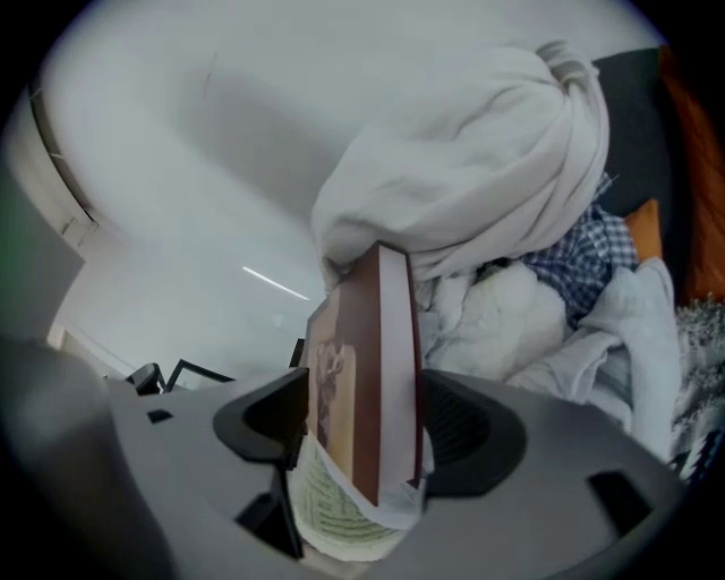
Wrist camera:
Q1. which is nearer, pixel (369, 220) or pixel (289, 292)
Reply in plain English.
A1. Pixel (369, 220) is in front.

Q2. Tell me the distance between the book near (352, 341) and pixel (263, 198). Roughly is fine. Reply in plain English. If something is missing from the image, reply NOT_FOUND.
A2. It comes to 0.36 m.

